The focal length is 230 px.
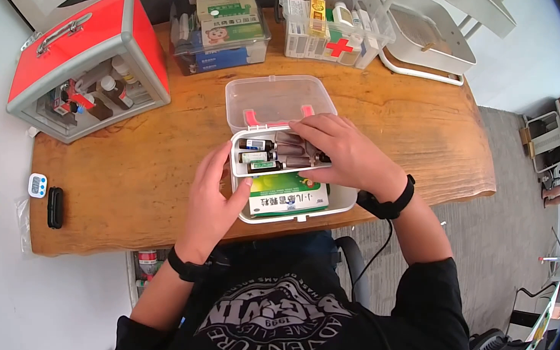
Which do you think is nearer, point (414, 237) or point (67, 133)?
point (414, 237)

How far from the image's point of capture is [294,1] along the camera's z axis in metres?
0.49

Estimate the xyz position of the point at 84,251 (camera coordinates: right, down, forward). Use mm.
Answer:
(-467, 195, 399)

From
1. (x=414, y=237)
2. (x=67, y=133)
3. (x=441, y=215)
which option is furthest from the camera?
(x=441, y=215)

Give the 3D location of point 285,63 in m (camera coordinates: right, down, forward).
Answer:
(0.022, -0.284, 0.553)

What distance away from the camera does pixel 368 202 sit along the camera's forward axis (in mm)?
386

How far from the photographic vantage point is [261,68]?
541 mm

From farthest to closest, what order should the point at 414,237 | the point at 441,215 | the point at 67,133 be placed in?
the point at 441,215, the point at 67,133, the point at 414,237

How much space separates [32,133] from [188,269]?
68.4cm

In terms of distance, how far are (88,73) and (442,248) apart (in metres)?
0.84

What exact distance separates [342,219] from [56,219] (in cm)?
70.2

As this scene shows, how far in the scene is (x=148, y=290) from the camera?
313 millimetres

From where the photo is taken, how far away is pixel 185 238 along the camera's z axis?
1.086 feet

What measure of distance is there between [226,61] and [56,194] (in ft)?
1.86

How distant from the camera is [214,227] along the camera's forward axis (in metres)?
0.33

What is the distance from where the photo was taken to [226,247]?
0.57m

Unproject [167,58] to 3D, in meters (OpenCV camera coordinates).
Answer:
(-0.284, -0.310, 0.506)

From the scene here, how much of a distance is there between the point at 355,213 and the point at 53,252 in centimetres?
80.4

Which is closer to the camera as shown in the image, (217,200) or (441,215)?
(217,200)

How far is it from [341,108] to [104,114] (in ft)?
1.93

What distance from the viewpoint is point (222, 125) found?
502 millimetres

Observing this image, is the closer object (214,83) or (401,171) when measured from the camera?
(401,171)

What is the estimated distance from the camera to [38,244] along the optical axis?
1.216 ft
